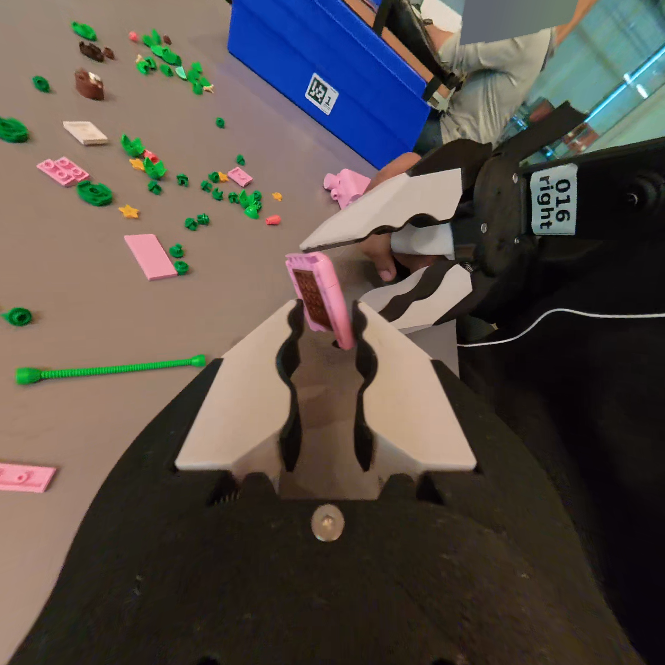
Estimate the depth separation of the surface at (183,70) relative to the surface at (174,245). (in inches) 3.9 in
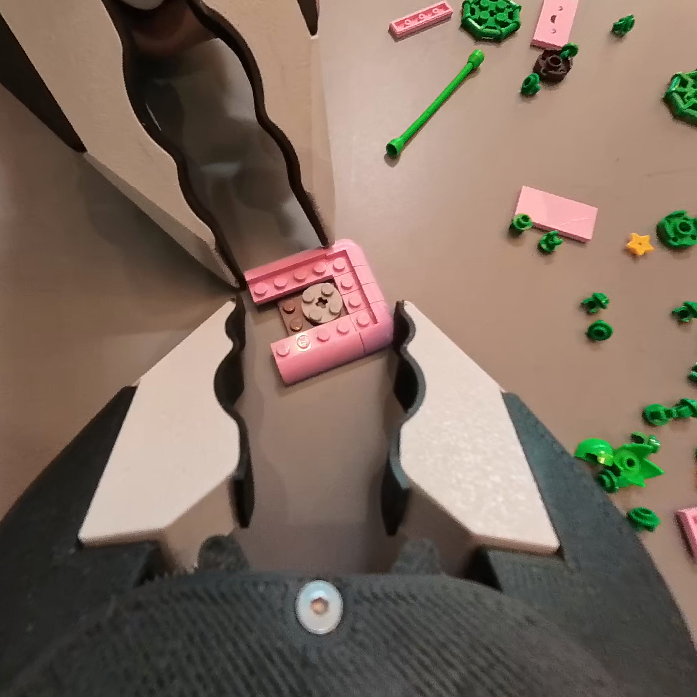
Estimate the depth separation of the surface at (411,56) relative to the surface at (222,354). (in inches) 3.5 in
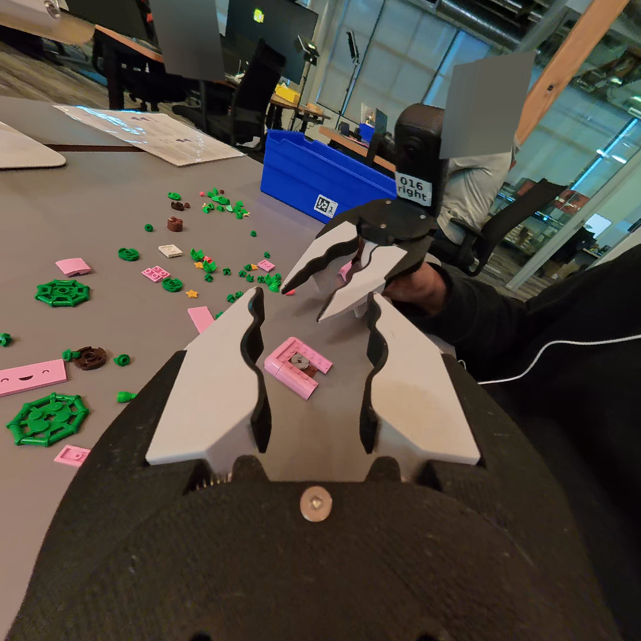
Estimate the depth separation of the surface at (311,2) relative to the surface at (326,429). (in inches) 181.4 in
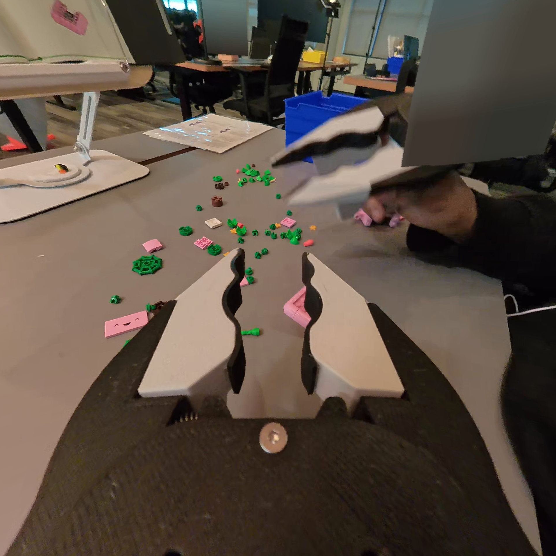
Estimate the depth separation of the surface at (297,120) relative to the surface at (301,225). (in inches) 4.9 in
